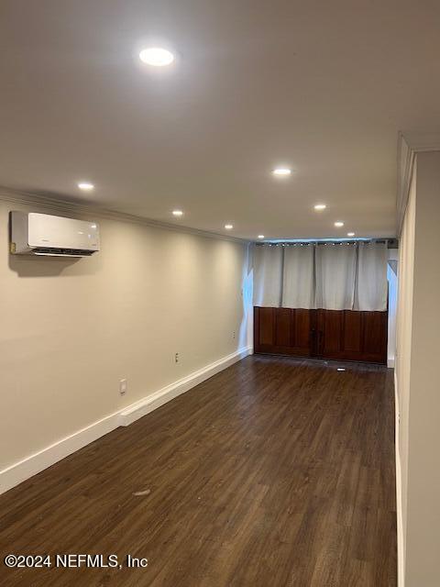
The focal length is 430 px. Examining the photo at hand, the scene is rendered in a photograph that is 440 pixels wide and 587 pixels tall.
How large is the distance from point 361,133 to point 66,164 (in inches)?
62.3

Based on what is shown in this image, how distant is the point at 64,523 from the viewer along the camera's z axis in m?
2.83

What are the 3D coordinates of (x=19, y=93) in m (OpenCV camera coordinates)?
(-0.67, -0.67, 1.42)

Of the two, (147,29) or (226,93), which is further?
(226,93)

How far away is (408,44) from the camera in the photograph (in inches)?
42.0

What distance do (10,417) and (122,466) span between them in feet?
3.31

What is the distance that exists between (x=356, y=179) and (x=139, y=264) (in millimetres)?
2849

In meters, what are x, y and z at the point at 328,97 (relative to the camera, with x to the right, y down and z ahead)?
(0.36, -0.65, 1.42)

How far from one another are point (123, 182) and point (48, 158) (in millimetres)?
675

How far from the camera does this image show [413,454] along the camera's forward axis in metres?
1.89

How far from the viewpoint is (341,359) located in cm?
789

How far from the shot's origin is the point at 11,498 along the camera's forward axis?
3100 mm

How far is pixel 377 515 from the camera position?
2.96 metres

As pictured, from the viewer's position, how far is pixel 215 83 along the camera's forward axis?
51.8 inches

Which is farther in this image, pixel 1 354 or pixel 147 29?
pixel 1 354

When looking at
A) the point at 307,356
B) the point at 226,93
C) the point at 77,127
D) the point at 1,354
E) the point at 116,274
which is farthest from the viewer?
the point at 307,356

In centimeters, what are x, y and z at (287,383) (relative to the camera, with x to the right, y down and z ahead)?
(101, 135, 636)

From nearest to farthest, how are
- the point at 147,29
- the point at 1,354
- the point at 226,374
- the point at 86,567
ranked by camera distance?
1. the point at 147,29
2. the point at 86,567
3. the point at 1,354
4. the point at 226,374

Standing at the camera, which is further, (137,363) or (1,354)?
(137,363)

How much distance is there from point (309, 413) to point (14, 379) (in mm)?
3306

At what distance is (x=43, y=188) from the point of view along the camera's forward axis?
3.08 metres

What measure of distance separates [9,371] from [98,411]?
1.24 metres

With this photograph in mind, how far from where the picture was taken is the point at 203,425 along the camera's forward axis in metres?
4.66
